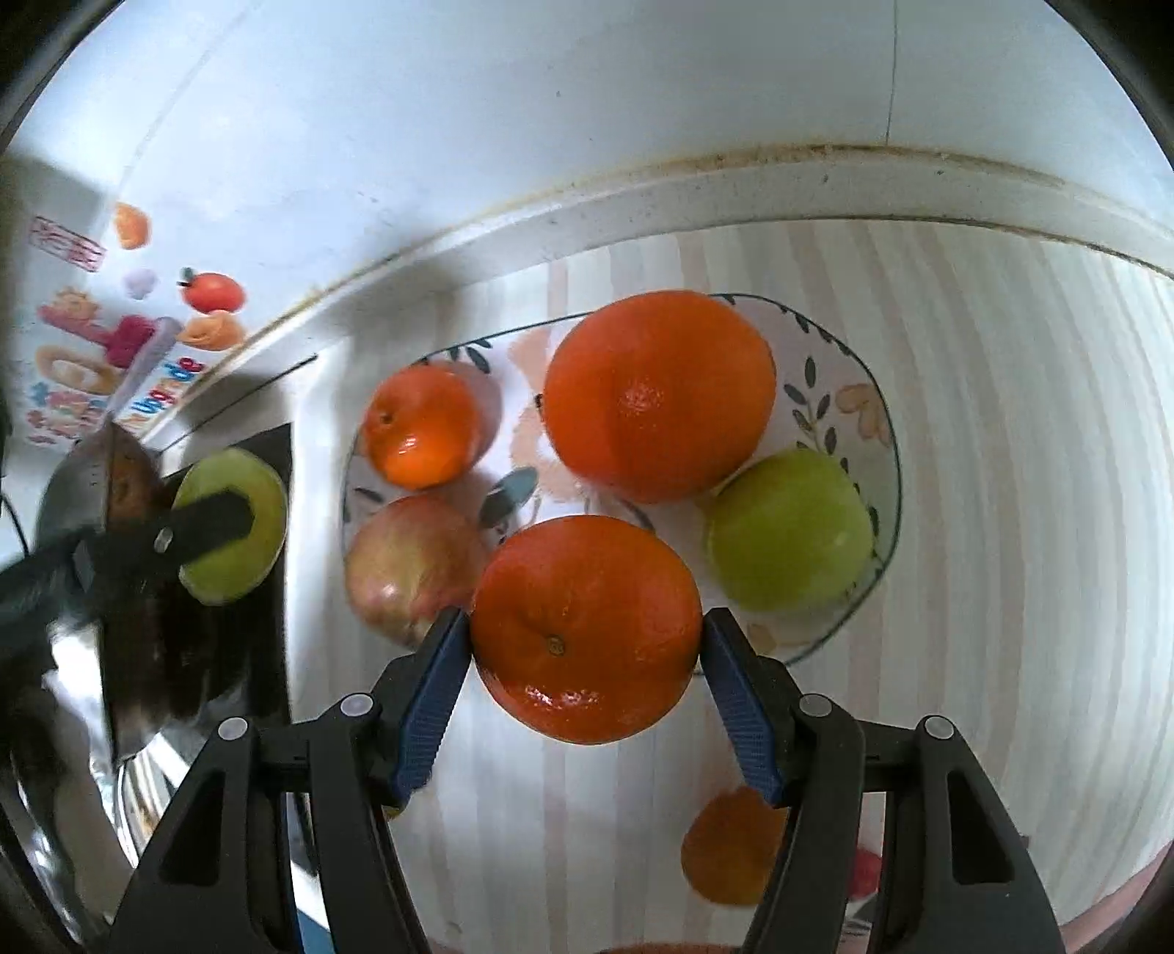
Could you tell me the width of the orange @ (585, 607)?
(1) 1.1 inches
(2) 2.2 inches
2
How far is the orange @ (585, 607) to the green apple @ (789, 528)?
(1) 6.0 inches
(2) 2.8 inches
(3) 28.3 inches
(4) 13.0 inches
2
